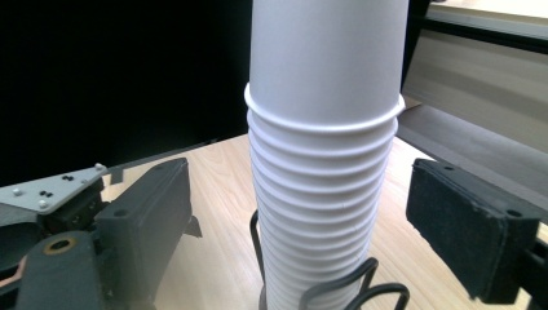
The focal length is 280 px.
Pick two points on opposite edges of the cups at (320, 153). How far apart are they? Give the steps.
Actual span ≈ 7.6 cm
Edges: (251, 151), (387, 156)
Span in pixels = sqrt((387 - 251)^2 + (156 - 151)^2) = 136 px
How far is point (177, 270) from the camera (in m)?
0.351
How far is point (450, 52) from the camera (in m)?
1.367
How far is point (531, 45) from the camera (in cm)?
80.5
